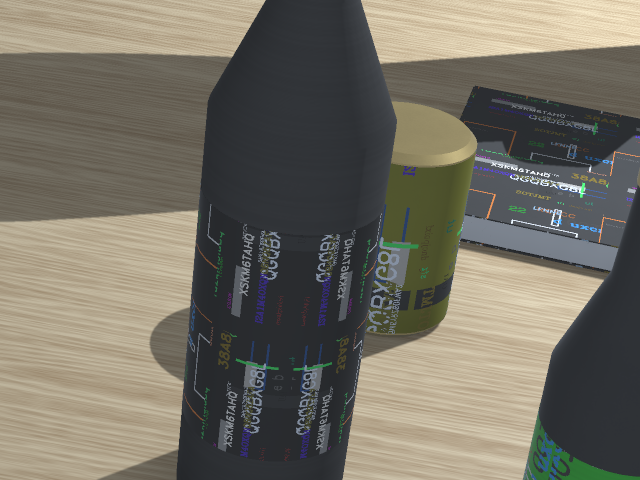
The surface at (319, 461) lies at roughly 63 cm from the camera.
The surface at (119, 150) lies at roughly 96 cm from the camera.
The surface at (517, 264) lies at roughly 88 cm from the camera.
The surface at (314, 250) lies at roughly 58 cm from the camera.
